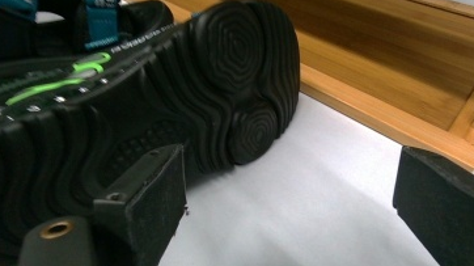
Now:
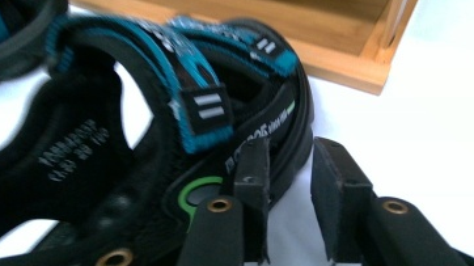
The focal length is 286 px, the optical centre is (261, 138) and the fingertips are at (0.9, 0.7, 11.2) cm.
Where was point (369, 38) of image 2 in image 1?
[460, 114]
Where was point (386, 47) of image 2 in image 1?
out of view
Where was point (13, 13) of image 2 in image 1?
[127, 24]
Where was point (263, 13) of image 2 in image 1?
[348, 66]
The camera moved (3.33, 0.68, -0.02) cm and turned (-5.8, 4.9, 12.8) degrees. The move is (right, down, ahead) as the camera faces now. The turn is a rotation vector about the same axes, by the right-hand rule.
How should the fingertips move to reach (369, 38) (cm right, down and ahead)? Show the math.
Match in image 1: (460, 114)
Lens distortion: small
Corrected for the turn = (460, 114) rotated by (5.8, -4.9, -12.8) degrees = (417, 47)
Disparity in x = 417 - 369 = 48 px
Pixels from centre = 417 - 261 = 156 px
Depth = (focal length · move right - pixels from centre · move ahead) / disparity = (286 · 3.33 - 156 · (-0.02)) / 48 = (952.38 - (-3.12)) / 48 = 955.5 / 48 = 19.9 cm
Right of the camera = (x - centre x) · depth / focal length = (369 - 261) · 19.9 / 286 = 7.5 cm
Down from the camera = (y - centre y) · depth / focal length = (38 - 138) · 19.9 / 286 = -7.0 cm
From the fingertips = (right, down, depth) - fingertips = (7.5, -7.0, 19.9) - (0.9, 0.7, 11.2) = (6.6, -7.7, 8.7) cm
If I closed now, would that point be between the fingertips? no
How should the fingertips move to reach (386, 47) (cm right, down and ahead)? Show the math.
Match in image 1: out of view, so can't triangulate
Depth ≈ 18.9 cm
Right of the camera ≈ 8.4 cm
Down from the camera ≈ -6.1 cm
From the fingertips = (right, down, depth) - fingertips = (8.4, -6.1, 18.9) - (0.9, 0.7, 11.2) = (7.5, -6.8, 7.7) cm
If I closed now, would that point be between the fingertips? no
